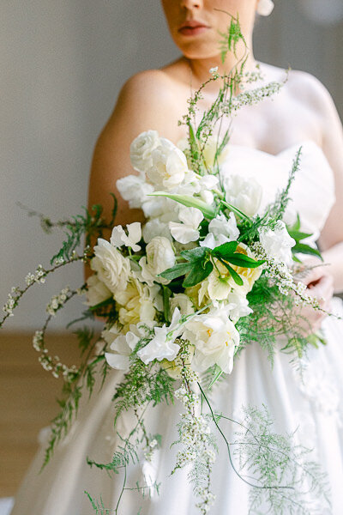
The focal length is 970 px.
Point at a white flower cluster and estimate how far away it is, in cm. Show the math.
Location: (195, 446)
Edges: (183, 384), (207, 511)
Span in the image = √((207 − 183)² + (511 − 384)²) = 129 px
Real span ≈ 13.9 cm
Distance = focal length × real span / span in the image = 970 × 13.9 / 129 = 104.5 cm
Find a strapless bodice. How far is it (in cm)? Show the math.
Location: (276, 178)
Edges: (228, 146), (332, 205)
Span in the image = √((332 − 228)² + (205 − 146)²) = 120 px
Real span ≈ 17.9 cm
Distance = focal length × real span / span in the image = 970 × 17.9 / 120 = 144.7 cm
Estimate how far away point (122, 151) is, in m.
1.34
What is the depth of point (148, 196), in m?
1.19
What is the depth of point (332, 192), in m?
1.49
